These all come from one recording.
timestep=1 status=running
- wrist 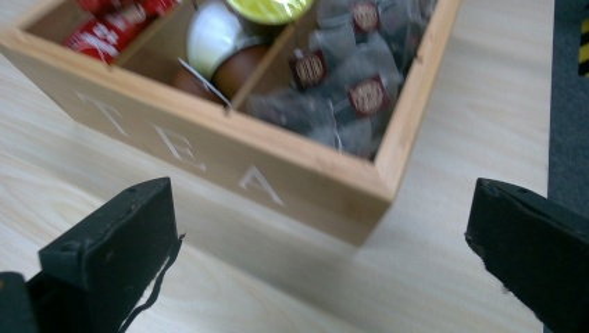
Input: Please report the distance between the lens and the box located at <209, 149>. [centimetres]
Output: 15.1 centimeters.
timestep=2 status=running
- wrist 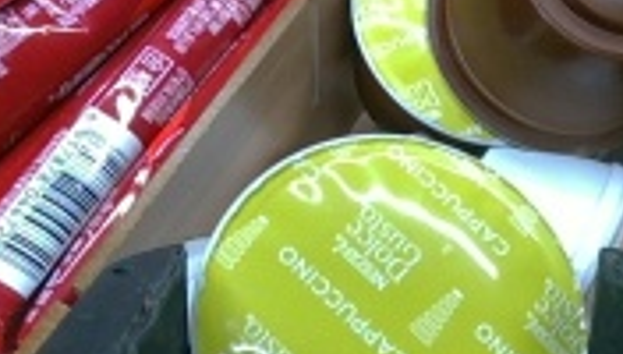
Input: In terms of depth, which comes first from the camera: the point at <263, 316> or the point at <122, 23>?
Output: The point at <263, 316>.
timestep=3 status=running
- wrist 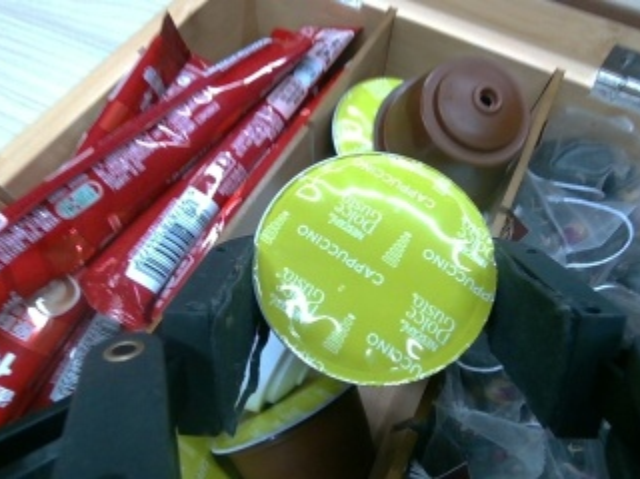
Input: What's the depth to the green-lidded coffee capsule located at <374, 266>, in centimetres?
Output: 8.7 centimeters.
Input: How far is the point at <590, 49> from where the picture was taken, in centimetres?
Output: 16.0 centimeters.
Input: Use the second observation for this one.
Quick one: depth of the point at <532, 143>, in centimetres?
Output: 14.6 centimeters.
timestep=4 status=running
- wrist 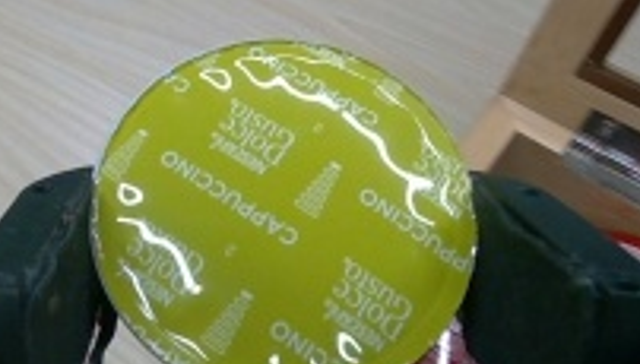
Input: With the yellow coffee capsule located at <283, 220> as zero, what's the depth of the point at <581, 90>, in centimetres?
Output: 14.2 centimeters.
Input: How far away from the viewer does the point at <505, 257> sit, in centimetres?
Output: 8.9 centimeters.
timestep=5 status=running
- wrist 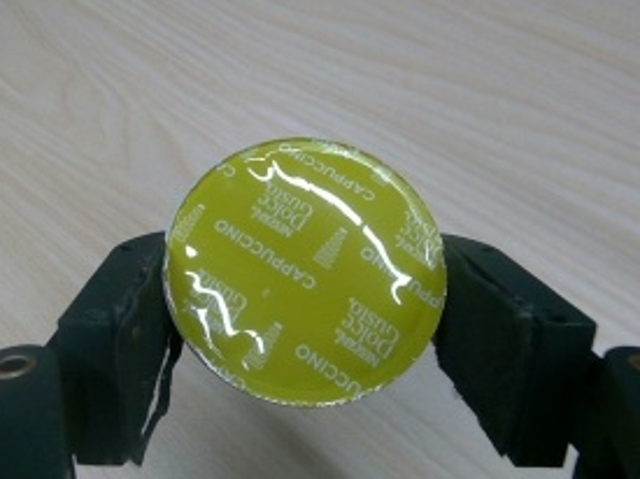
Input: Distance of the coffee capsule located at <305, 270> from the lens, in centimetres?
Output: 8.8 centimeters.
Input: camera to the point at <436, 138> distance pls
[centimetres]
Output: 21.6 centimeters.
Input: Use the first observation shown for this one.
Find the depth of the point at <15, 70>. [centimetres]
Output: 25.1 centimeters.
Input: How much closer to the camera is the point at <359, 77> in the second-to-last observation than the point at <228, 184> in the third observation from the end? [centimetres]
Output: 4.6 centimeters.
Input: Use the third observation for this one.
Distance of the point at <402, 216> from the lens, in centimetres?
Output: 8.8 centimeters.
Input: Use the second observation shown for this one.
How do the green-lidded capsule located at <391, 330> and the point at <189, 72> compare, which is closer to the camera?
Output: The green-lidded capsule located at <391, 330>.
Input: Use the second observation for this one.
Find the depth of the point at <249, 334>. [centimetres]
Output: 8.7 centimeters.
